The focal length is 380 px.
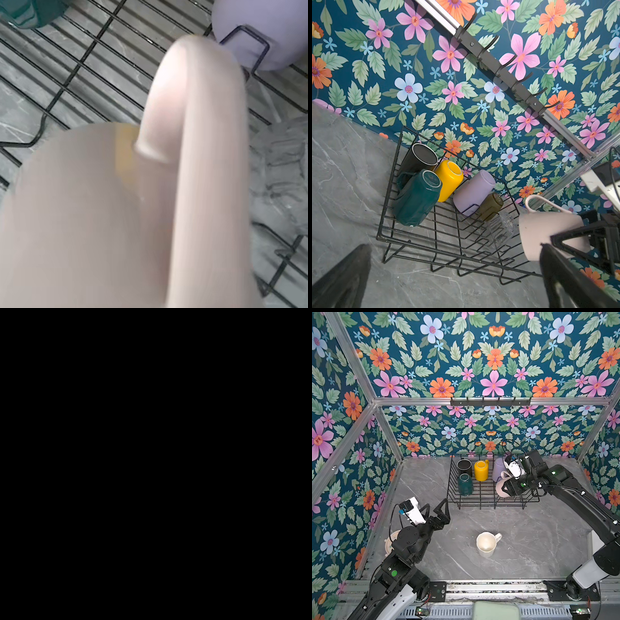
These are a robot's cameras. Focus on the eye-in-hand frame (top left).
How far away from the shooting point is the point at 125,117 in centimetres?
34.4

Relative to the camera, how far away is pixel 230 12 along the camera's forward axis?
0.29 metres

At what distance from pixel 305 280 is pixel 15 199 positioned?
1.006ft

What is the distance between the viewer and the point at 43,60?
1.144 feet

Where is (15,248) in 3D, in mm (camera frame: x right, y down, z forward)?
(-28, 18, 76)

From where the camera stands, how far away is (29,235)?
7.7cm

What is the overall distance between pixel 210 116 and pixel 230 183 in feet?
0.04

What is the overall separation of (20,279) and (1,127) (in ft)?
0.98

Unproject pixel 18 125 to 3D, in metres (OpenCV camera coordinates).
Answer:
(-0.127, -0.026, 0.342)

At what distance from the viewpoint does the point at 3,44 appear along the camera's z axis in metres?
0.33

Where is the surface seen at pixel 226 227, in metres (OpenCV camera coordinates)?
(0.012, 0.011, 0.068)

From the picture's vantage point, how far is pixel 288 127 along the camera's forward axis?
0.896ft

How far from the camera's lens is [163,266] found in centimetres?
7.1

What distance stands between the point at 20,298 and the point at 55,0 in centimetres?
28.7

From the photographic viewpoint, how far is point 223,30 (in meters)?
0.30

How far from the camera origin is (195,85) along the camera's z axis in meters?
0.08

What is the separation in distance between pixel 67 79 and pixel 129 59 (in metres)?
0.06
